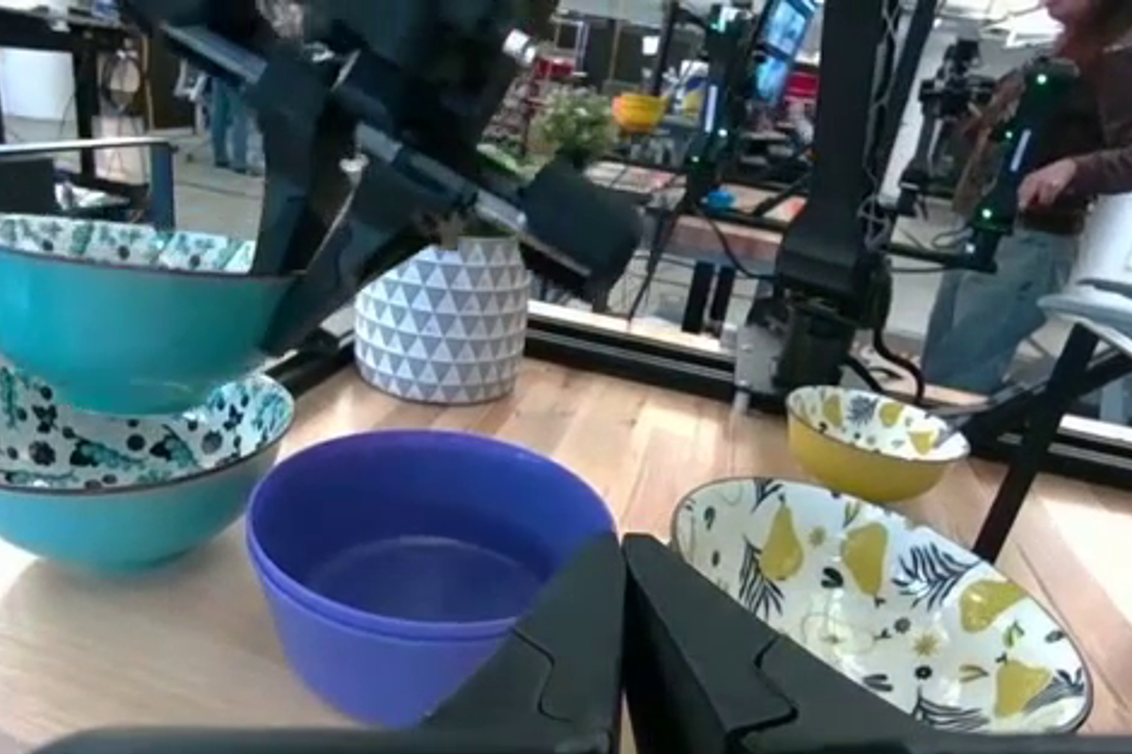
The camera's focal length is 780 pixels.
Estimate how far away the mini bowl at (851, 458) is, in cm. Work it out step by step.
Physical span ≈ 10.1 cm
Edges: (787, 422), (944, 469)
Span in the image = √((944 − 787)² + (469 − 422)²) = 164 px
Distance = focal length × physical span ÷ span in the image = 780 × 10.1 ÷ 164 = 48.0 cm
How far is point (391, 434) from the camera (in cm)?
30.1
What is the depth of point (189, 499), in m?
0.254
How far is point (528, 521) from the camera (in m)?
0.302
